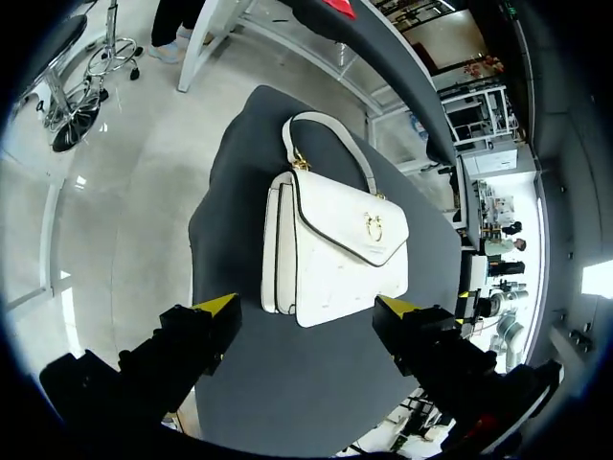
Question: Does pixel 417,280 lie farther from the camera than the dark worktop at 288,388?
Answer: yep

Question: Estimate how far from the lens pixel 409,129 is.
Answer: about 248.5 centimetres

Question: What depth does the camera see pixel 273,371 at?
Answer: about 19.7 centimetres

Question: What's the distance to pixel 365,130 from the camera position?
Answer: about 176.4 centimetres

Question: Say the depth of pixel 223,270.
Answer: about 17.8 centimetres

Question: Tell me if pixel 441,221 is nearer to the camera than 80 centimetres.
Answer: yep

